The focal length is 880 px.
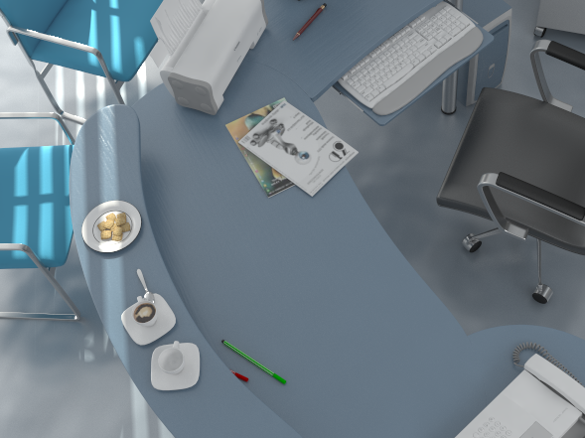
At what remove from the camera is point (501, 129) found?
292cm

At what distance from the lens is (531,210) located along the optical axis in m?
2.78

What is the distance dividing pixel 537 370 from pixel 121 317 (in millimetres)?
1029

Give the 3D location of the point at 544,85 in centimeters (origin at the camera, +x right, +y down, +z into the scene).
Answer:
(85, -45, 295)

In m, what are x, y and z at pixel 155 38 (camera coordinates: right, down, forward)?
(-0.52, -0.69, 3.41)

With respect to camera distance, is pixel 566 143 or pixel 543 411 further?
pixel 566 143

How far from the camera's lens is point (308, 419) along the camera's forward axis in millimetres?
2175

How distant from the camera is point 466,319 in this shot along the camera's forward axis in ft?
10.1

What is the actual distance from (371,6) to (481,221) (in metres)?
0.93

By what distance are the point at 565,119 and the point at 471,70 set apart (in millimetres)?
520

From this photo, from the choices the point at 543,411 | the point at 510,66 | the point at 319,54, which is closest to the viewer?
the point at 543,411

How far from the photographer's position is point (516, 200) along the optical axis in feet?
9.16

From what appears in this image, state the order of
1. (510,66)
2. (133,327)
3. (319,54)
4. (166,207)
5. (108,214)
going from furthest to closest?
1. (510,66)
2. (319,54)
3. (166,207)
4. (108,214)
5. (133,327)

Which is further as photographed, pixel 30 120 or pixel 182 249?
pixel 30 120

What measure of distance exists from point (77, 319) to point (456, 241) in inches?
55.8

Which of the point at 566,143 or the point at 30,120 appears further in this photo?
the point at 30,120

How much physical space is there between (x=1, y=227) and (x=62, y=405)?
25.6 inches

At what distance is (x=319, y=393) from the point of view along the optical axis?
7.24 feet

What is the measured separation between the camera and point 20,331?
326cm

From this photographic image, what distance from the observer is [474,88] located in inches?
135

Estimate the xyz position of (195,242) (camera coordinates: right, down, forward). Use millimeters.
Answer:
(-272, 67, 2478)

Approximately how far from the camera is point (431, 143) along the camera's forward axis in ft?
11.4

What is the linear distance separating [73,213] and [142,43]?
1.18 m
